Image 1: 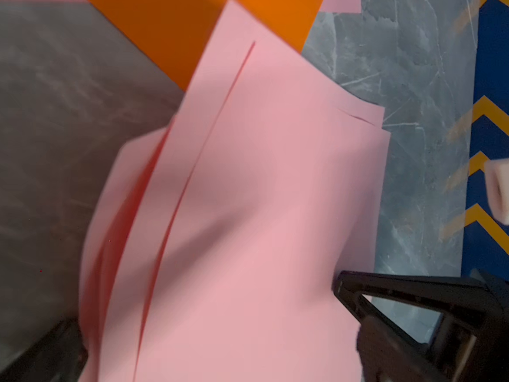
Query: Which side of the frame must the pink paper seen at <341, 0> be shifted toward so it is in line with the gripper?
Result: left
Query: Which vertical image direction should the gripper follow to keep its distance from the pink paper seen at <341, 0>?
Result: down
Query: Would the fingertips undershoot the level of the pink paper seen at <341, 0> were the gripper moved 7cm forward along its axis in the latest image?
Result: yes
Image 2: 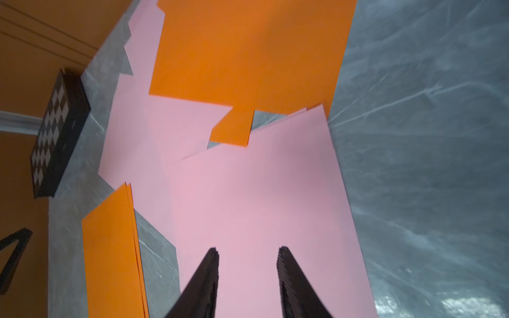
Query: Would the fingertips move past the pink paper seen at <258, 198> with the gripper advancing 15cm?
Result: yes
